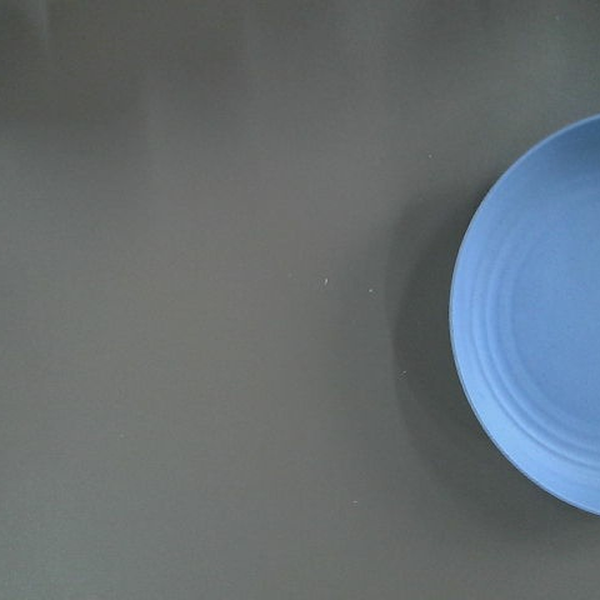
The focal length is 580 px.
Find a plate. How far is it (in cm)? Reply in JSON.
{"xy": [573, 324], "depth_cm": 34.0}
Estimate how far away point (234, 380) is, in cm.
34.3
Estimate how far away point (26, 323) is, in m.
0.345
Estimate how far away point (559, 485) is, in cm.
31.9
